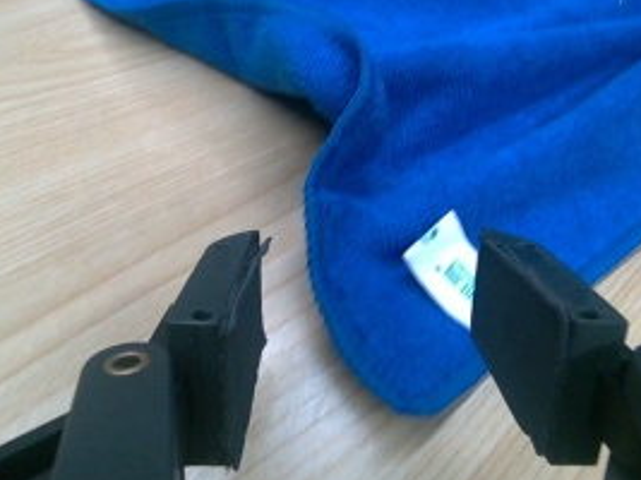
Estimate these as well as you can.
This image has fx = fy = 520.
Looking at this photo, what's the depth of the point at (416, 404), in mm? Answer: Roughly 126 millimetres from the viewpoint.
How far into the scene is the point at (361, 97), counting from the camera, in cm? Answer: It's roughly 14.9 centimetres from the lens.
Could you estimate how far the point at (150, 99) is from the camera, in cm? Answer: Roughly 18.4 centimetres.
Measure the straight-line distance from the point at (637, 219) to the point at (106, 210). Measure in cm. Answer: roughly 16.6 centimetres
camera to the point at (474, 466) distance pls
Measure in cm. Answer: The depth is 12.3 centimetres.
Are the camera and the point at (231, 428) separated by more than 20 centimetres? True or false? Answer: false
